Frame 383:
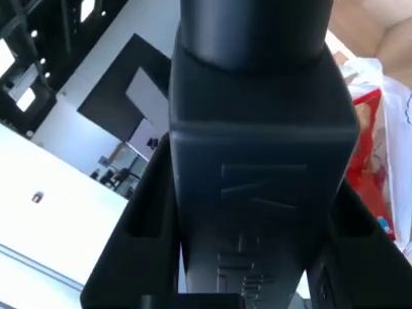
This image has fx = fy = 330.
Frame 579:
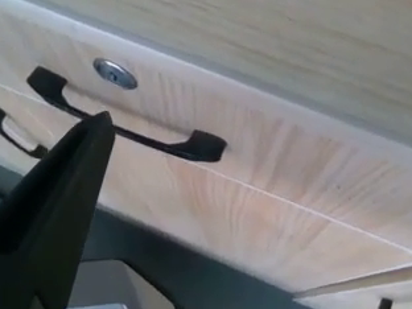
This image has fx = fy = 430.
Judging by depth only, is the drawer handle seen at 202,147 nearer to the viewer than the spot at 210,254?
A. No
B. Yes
B.
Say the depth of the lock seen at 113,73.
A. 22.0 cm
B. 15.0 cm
A.
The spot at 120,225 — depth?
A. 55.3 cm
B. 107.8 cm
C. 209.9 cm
B.
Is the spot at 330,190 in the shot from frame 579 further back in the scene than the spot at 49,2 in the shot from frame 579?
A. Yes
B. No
A.
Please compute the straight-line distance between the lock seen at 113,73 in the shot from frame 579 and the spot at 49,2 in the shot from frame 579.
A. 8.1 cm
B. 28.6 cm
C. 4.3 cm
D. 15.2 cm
C.
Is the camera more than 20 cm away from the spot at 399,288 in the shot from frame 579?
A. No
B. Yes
B.
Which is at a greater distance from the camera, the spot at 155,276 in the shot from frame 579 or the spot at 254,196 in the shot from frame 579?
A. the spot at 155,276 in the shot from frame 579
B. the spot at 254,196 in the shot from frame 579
A.
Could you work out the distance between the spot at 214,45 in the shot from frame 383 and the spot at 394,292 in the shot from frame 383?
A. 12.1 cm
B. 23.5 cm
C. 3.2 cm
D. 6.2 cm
D.
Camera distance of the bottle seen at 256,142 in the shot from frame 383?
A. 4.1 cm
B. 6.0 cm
B.
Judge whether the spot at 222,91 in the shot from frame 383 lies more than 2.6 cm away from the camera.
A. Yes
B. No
A.
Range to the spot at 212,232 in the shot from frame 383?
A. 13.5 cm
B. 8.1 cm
B.
